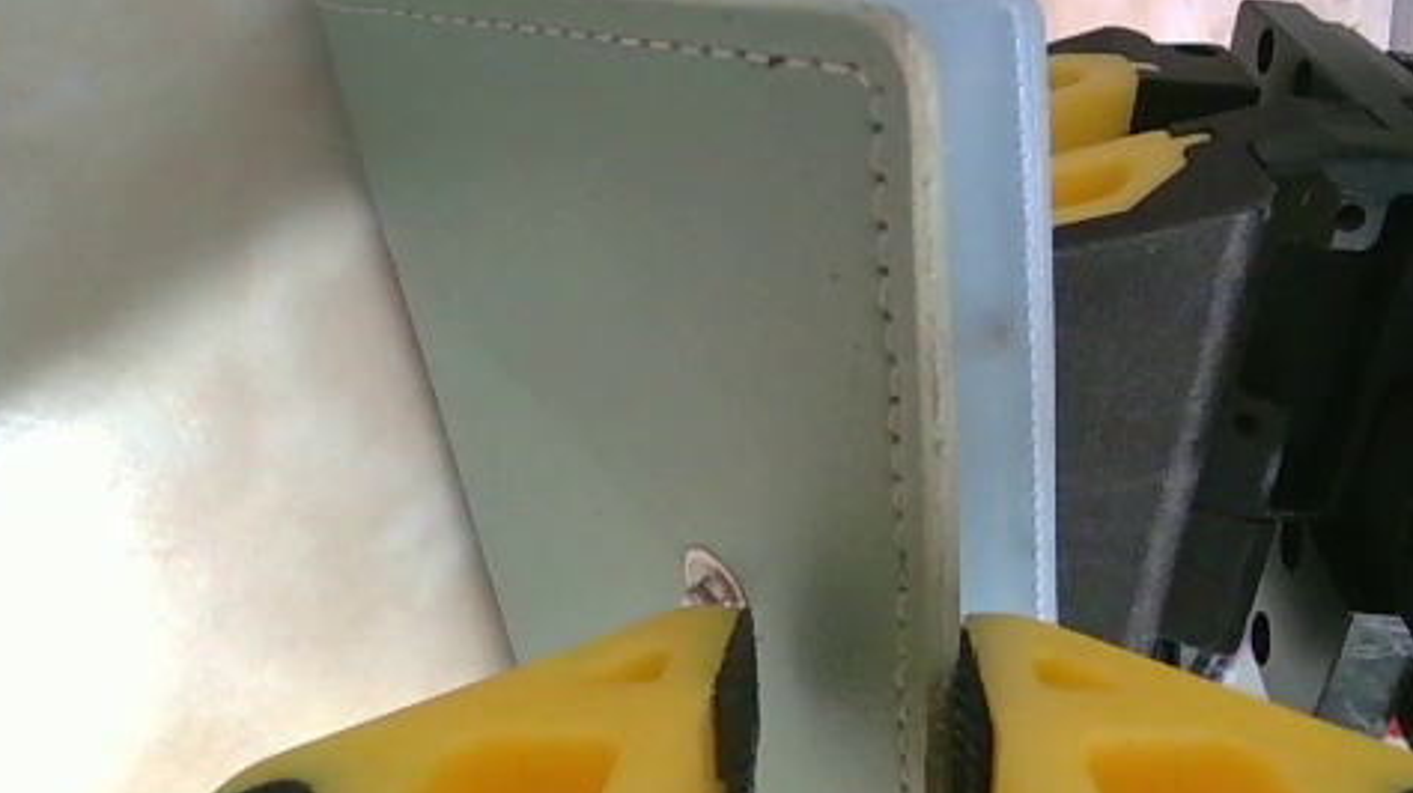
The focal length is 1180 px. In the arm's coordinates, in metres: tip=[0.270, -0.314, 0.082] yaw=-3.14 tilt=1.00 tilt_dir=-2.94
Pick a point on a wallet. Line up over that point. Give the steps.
Wallet: pixel (707, 186)
Spot straight below the gripper: (854, 667)
Offset right in the image ≈ -0.005 m
Offset up in the image ≈ 0.039 m
Image right, in the arm's axes = (cos(yaw), sin(yaw)) = (cos(-3.14), sin(-3.14)) = (-1.000, -0.002)
Image up, in the arm's axes = (-sin(yaw), cos(yaw)) = (0.002, -1.000)
Move = offset right · image right + offset up · image up = -0.005 · (-1.000, -0.002) + 0.039 · (0.002, -1.000) = (0.005, -0.039) m
Goal = tip + move = (0.270, -0.314) + (0.005, -0.039) = (0.275, -0.353) m
Length of the move = √(0.005² + (-0.039)²) = 0.039 m
Lined up before the move (within 0.02 m)? 0.039 ≥ 0.02, so no
